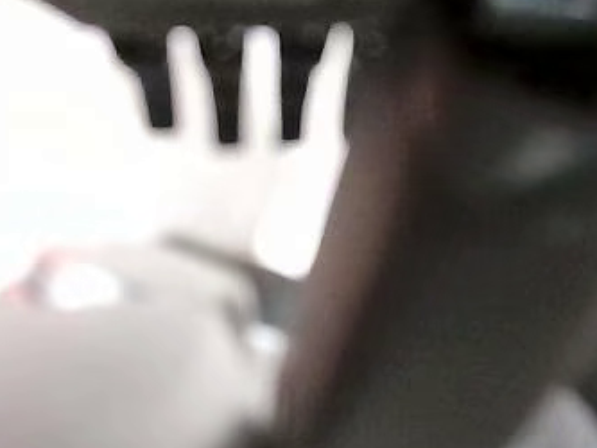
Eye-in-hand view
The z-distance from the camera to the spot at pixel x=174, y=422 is 120 mm.
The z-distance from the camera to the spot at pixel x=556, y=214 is 43 mm.
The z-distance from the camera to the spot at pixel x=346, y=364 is 65 mm.
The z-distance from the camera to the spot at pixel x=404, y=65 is 54 mm.
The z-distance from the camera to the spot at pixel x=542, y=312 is 49 mm.
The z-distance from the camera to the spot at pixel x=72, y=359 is 118 mm.
